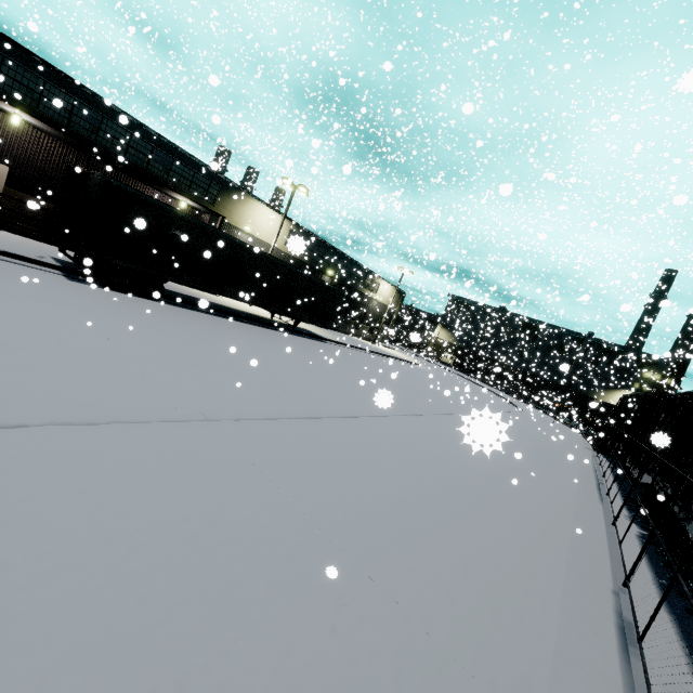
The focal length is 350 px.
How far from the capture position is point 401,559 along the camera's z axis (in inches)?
161

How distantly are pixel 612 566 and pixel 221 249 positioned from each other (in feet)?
55.8

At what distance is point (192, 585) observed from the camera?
2.72m

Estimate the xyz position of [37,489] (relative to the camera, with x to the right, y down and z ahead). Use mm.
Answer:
(-2685, 1246, 3010)

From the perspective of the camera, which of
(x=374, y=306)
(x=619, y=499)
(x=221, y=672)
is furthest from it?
(x=374, y=306)

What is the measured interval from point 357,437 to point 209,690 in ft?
18.2

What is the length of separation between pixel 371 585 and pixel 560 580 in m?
3.43

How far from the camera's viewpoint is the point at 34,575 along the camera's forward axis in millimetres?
2346

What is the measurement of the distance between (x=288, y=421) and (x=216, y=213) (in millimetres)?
20308

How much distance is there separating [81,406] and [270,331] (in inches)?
570

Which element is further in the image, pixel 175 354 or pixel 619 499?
pixel 619 499

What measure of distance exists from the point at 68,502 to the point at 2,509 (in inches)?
16.3

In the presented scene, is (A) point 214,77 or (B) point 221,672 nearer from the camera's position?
(B) point 221,672

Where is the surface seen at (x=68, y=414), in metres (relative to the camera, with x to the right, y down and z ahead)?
(-3.35, 0.82, 4.18)

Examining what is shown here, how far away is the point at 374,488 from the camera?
554 centimetres

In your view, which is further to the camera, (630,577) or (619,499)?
(619,499)

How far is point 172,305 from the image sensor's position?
1535cm

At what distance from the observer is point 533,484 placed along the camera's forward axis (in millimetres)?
9555

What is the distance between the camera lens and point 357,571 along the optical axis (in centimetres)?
360

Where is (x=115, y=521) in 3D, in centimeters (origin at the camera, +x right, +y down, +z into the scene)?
(-201, 152, 301)

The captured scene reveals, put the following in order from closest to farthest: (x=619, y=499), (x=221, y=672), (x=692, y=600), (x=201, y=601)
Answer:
(x=221, y=672) → (x=201, y=601) → (x=692, y=600) → (x=619, y=499)

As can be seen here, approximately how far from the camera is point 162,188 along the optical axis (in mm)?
21203

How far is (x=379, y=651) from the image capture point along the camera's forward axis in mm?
2828
